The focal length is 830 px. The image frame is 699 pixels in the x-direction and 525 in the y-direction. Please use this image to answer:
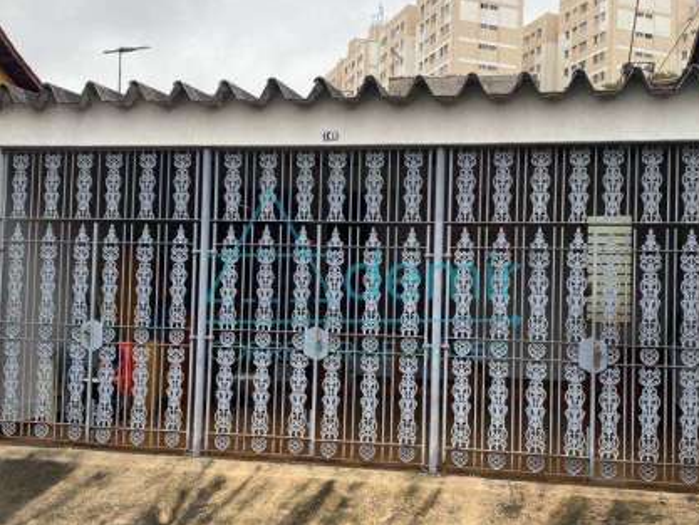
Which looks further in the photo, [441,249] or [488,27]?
[488,27]

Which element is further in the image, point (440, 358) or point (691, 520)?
point (440, 358)

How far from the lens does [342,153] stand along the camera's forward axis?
666 centimetres

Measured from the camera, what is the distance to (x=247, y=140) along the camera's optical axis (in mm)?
6678

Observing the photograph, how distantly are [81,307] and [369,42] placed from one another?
249 ft

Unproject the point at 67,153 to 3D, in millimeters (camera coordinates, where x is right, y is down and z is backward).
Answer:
(-2394, -925, -7157)

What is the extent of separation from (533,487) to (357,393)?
1664 millimetres

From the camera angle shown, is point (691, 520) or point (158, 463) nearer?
point (691, 520)

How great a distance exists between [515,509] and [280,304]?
2.40 m

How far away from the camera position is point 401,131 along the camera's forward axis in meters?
6.42

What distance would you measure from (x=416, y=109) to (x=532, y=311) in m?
1.77

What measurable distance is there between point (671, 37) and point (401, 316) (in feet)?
200

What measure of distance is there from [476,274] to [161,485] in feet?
9.35

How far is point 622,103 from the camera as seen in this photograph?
19.9 ft

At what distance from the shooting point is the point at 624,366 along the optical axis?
6039mm

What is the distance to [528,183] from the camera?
6.33 m

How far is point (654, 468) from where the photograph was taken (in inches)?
235

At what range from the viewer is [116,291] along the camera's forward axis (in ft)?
22.8

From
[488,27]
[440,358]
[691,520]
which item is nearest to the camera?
[691,520]

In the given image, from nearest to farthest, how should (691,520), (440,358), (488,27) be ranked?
(691,520)
(440,358)
(488,27)

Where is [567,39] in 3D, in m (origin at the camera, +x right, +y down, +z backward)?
(18.77, -19.18, -71.43)

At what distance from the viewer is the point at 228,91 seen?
655 cm

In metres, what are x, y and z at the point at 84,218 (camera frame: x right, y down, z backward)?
(-2.22, -0.36, -7.03)
